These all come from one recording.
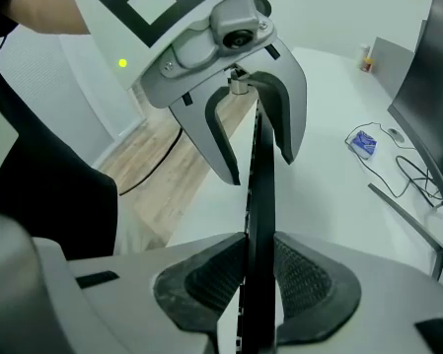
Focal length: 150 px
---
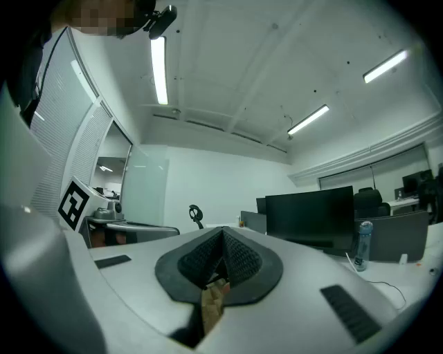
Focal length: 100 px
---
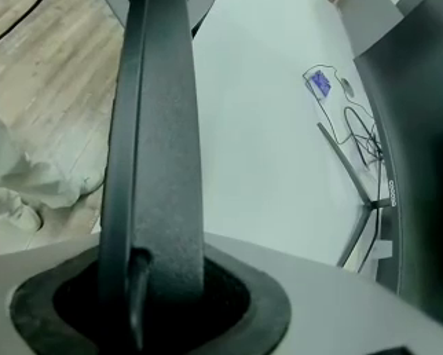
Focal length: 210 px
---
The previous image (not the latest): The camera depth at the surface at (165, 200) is 84.8 inches.
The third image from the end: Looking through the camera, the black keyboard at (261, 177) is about 5.3 inches away.
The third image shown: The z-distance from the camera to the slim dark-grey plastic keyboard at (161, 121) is 2.6 inches.
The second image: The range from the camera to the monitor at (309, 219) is 20.2 inches.
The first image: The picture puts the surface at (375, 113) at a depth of 12.5 inches.
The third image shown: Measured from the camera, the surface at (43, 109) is 29.6 inches away.
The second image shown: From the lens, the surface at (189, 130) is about 114.4 inches away.
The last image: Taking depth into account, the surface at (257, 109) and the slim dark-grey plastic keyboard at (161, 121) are 13.4 inches apart.
